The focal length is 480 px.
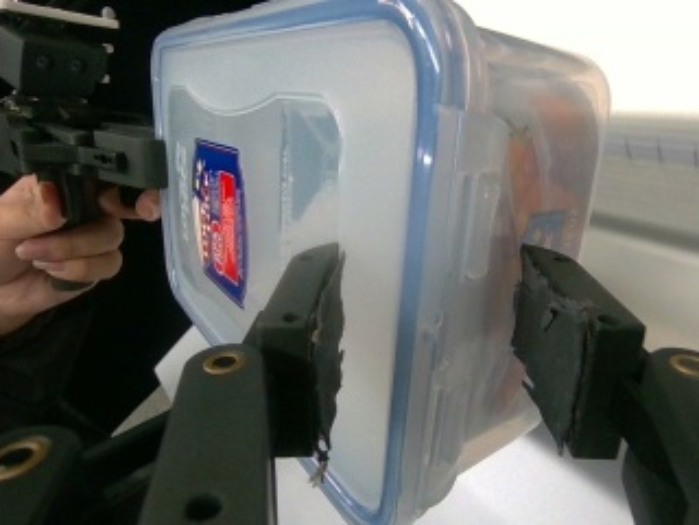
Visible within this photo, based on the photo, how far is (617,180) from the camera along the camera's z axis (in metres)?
0.37

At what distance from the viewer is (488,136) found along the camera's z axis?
0.269 feet

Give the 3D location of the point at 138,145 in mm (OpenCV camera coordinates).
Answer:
(-100, -56, 232)

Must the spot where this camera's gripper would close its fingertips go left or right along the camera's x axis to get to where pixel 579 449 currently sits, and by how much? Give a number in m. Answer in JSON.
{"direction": "right", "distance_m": 0.021}

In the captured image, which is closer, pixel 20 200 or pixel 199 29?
pixel 199 29

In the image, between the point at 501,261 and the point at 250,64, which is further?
the point at 250,64

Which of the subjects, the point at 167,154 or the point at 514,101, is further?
the point at 167,154

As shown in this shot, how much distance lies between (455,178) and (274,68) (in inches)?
2.94

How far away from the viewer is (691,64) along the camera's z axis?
1.231 ft

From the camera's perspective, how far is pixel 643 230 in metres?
0.33

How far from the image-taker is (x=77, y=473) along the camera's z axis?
0.180 ft

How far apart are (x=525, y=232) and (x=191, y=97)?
15.9 centimetres

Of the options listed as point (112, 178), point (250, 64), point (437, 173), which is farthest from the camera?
point (112, 178)

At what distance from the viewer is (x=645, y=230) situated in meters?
0.33

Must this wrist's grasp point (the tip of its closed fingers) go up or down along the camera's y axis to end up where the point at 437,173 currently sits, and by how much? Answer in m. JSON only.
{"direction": "up", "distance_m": 0.021}

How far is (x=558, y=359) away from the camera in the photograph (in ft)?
0.26

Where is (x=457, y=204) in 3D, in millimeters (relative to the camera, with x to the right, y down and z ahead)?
(19, -10, 83)

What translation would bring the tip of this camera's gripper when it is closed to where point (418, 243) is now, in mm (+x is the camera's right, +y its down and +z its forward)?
(-4, -10, -28)

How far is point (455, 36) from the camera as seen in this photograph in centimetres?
7.6

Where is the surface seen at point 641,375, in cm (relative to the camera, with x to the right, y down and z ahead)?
(4.5, 1.7, 7.0)

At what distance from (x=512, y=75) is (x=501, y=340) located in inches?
2.28

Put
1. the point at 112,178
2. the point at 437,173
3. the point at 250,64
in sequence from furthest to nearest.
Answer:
the point at 112,178 → the point at 250,64 → the point at 437,173

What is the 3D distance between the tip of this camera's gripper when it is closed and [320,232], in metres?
0.03

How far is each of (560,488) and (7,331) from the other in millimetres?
400

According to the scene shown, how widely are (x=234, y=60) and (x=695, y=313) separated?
0.29 m

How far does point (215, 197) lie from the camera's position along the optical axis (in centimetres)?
20.2

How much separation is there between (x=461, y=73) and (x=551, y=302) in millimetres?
43
